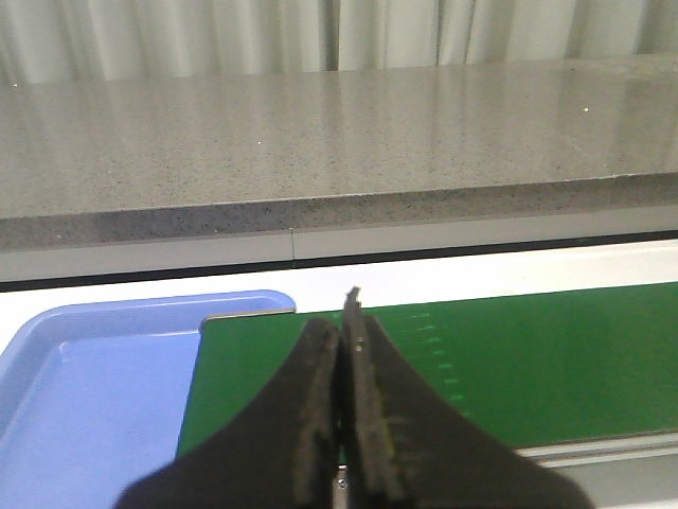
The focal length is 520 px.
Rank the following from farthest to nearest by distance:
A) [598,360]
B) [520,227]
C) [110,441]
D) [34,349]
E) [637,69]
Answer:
[637,69]
[520,227]
[34,349]
[110,441]
[598,360]

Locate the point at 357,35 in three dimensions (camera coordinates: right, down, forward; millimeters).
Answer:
(39, -430, 1150)

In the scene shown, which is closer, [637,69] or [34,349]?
[34,349]

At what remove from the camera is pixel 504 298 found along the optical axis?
451mm

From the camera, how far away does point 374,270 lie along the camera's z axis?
24.43 inches

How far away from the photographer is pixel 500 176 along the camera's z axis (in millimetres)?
622

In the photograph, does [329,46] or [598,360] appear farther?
[329,46]

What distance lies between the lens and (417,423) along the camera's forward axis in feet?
0.241

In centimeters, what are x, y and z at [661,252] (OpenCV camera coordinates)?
(38.8, 2.7, 63.3)

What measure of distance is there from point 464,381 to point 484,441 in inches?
12.62

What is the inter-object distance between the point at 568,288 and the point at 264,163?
396 millimetres

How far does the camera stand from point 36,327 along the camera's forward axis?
0.502 meters

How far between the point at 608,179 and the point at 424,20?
0.689 m

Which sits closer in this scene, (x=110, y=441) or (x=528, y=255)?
(x=110, y=441)

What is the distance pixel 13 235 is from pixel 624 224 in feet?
2.342

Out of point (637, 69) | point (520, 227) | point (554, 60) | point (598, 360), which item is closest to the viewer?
point (598, 360)

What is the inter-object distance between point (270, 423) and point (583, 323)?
1.321ft

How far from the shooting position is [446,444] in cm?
6.8

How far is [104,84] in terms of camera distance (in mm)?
1076

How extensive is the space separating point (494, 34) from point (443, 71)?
173 millimetres

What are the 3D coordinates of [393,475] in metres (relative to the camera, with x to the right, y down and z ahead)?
(0.006, 0.029, 0.063)

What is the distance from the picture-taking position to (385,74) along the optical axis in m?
1.132

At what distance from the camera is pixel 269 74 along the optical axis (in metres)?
1.145
